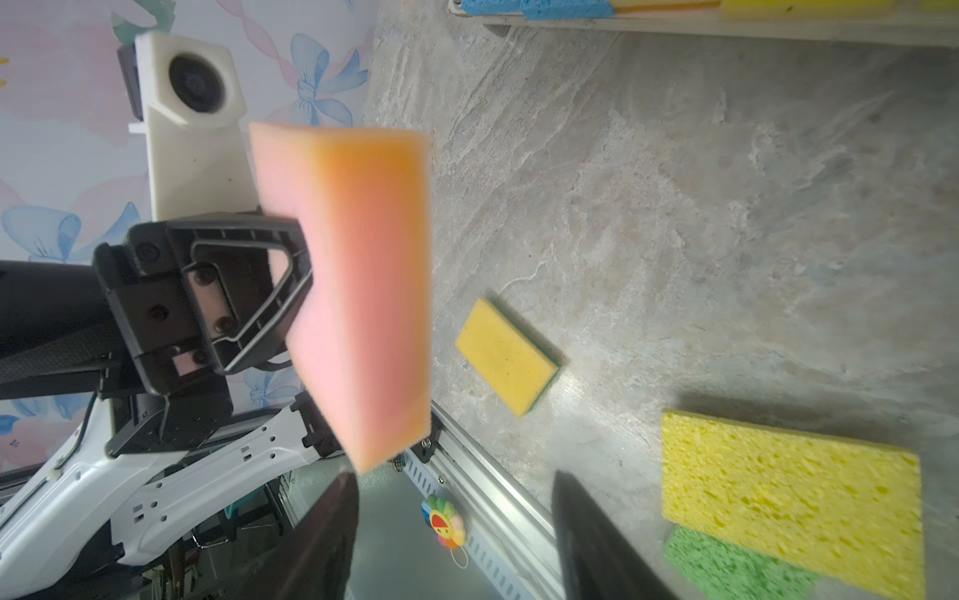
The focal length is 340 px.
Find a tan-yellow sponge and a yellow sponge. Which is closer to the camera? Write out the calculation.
Tan-yellow sponge: pixel (505, 356), depth: about 37.0 cm
Yellow sponge: pixel (787, 498), depth: about 21.2 cm
Compare the depths: 21.2 < 37.0
Closer to the camera: yellow sponge
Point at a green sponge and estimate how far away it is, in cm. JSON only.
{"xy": [727, 568], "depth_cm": 24.8}
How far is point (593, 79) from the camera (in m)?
0.315
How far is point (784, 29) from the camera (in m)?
0.189
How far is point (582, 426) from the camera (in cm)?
33.6
